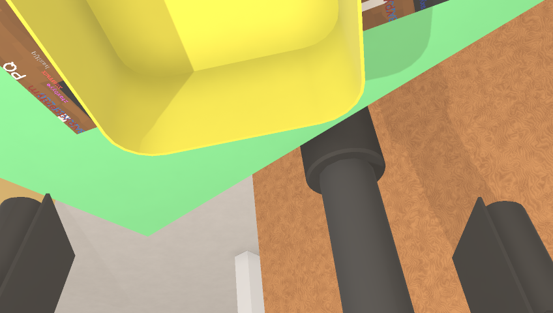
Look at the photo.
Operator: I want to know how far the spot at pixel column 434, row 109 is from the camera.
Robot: 0.730 meters
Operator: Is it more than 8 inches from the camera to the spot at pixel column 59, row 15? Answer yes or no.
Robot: yes
